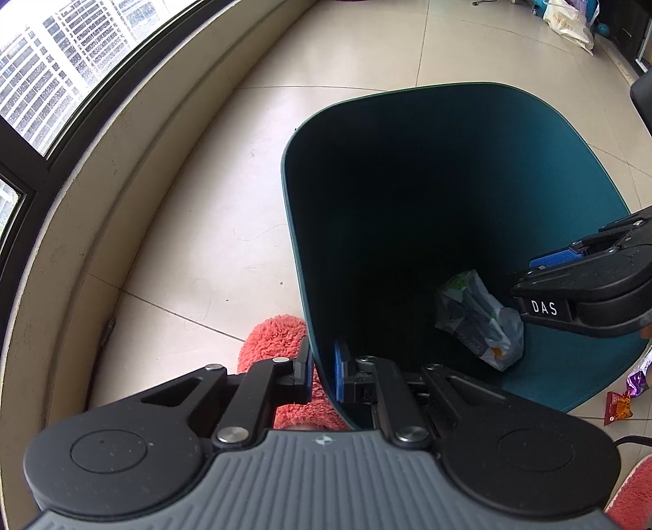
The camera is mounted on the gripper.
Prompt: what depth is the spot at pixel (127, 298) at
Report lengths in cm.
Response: About 50.7 centimeters

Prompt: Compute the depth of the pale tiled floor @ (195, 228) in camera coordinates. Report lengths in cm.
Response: About 52.7 centimeters

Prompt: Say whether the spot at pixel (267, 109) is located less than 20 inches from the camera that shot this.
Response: No

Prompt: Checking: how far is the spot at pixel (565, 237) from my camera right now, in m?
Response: About 0.196 meters

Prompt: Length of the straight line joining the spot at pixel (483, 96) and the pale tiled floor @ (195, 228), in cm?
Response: About 50.2 centimeters

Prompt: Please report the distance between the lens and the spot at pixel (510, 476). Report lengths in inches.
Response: About 1.7 inches

